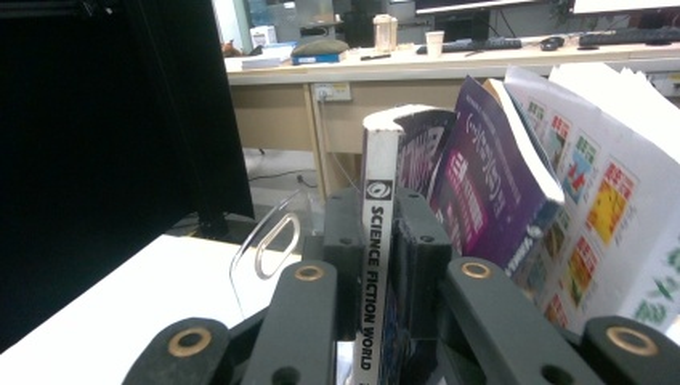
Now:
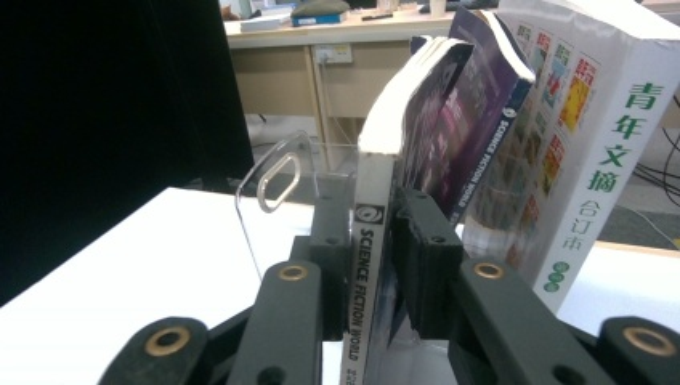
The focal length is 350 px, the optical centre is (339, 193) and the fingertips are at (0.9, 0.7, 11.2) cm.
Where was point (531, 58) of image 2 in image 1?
[546, 140]
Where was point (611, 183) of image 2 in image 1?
[661, 317]
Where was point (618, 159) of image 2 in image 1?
[670, 294]
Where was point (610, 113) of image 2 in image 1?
[659, 244]
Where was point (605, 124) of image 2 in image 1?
[653, 254]
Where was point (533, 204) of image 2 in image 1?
[558, 307]
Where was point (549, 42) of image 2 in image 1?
[567, 129]
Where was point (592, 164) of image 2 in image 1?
[638, 293]
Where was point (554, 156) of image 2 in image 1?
[582, 261]
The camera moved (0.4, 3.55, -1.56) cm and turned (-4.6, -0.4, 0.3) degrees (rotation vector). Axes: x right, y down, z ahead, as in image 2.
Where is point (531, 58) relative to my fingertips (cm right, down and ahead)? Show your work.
In image 1: (546, 140)
Lens distortion: small
Without the rotation = (546, 140) rotated by (4.6, 0.4, -0.3) degrees = (552, 109)
Disparity in y = 109 - 58 = 51 px
Pixels from centre = 109 - 193 = -84 px
Depth = (focal length * move down - pixels from centre * move ahead) / disparity = (350 * 3.55 - (-84) * (-1.56)) / 51 = (1242.5 - 131.04) / 51 = 1111.46 / 51 = 21.8 cm
Right of the camera ≈ 12.1 cm
Down from the camera ≈ -8.5 cm
From the fingertips = (right, down, depth) - fingertips = (12.1, -8.5, 21.8) - (0.9, 0.7, 11.2) = (11.2, -9.2, 10.6) cm
If I closed now, would that point be between the fingertips? no
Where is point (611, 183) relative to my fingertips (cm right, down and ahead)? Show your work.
In image 1: (661, 317)
Lens distortion: small
Without the rotation = (661, 317) rotated by (4.6, 0.4, -0.3) degrees = (658, 285)
Disparity in y = 285 - 183 = 102 px
Pixels from centre = 285 - 193 = 92 px
Depth = (focal length * move down - pixels from centre * move ahead) / disparity = (350 * 3.55 - 92 * (-1.56)) / 102 = (1242.5 - (-143.52)) / 102 = 1386.02 / 102 = 13.6 cm
Right of the camera = (x - centre x) * depth / focal length = (611 - 339) * 13.6 / 350 = 10.6 cm
Down from the camera = (y - centre y) * depth / focal length = (183 - 193) * 13.6 / 350 = -0.4 cm
From the fingertips = (right, down, depth) - fingertips = (10.6, -0.4, 13.6) - (0.9, 0.7, 11.2) = (9.7, -1.1, 2.4) cm
If I closed now, would that point be between the fingertips? no
